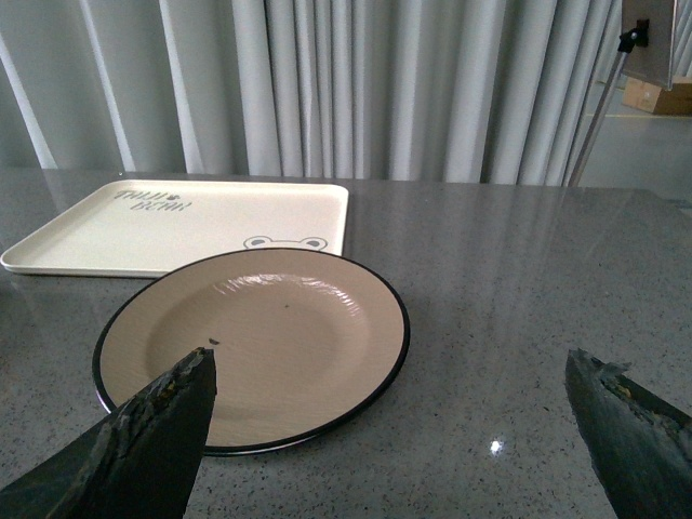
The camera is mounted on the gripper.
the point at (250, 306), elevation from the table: 0.9 inches.
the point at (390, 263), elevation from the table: 0.0 inches.
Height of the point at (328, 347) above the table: 0.8 inches.
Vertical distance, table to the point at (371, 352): 1.3 inches.
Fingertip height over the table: 6.8 inches.
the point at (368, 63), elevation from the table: 7.2 inches.
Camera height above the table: 9.6 inches.
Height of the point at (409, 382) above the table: 0.0 inches.
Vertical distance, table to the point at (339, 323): 0.9 inches.
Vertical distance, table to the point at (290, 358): 0.7 inches.
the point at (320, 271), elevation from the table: 1.6 inches.
